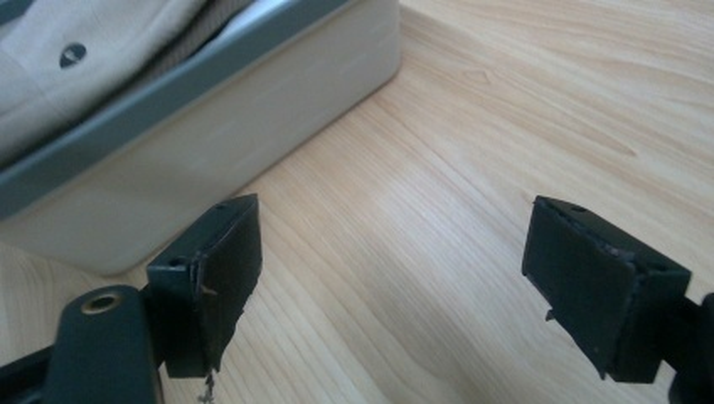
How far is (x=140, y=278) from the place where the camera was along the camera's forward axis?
20.9 centimetres

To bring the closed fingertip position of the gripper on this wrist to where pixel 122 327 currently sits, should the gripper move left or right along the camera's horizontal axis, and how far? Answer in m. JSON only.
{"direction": "left", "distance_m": 0.045}

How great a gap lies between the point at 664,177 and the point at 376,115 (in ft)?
0.525

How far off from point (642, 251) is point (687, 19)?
0.266 meters

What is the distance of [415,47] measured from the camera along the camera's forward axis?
27.4 centimetres

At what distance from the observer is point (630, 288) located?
6.4cm

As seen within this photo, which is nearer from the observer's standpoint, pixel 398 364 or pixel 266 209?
pixel 398 364

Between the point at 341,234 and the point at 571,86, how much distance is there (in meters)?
0.169

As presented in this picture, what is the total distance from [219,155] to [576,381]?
19.6 centimetres

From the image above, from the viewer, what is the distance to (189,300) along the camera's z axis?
0.211ft

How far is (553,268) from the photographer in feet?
0.279

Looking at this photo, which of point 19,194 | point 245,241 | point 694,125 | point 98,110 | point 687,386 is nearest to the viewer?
point 687,386

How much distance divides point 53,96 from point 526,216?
22.6 centimetres

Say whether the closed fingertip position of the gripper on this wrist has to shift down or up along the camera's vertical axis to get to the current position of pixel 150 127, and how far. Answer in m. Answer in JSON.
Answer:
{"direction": "up", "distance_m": 0.039}

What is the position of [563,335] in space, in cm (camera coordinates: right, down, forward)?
(8.7, 5.6, 15.2)

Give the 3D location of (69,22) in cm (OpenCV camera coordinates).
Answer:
(-14.0, -8.7, 17.7)

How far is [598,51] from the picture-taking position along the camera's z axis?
0.236m

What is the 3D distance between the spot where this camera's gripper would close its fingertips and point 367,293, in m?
0.077

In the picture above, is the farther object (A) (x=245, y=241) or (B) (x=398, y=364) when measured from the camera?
(B) (x=398, y=364)

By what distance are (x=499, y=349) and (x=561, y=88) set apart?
6.46 inches

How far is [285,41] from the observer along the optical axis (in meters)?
0.176

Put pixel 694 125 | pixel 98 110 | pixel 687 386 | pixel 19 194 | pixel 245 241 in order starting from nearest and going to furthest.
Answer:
pixel 687 386 < pixel 245 241 < pixel 19 194 < pixel 98 110 < pixel 694 125

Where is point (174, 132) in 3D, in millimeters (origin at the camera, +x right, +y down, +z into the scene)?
(-86, -33, 171)

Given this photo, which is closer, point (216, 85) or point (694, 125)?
point (216, 85)

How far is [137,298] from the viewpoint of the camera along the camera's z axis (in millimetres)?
62

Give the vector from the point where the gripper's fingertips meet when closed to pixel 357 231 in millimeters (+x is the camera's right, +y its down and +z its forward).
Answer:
(-8, 10, 86)

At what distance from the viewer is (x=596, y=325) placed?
0.236 feet
